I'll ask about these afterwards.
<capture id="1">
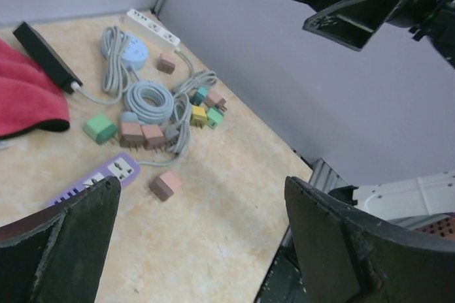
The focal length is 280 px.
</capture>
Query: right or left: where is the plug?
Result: left
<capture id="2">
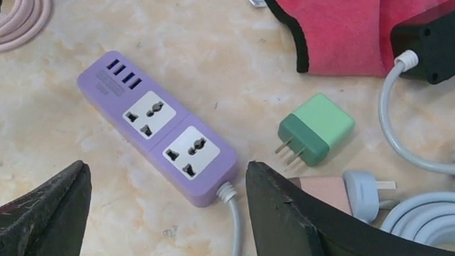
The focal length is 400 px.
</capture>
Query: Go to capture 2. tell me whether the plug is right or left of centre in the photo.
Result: right
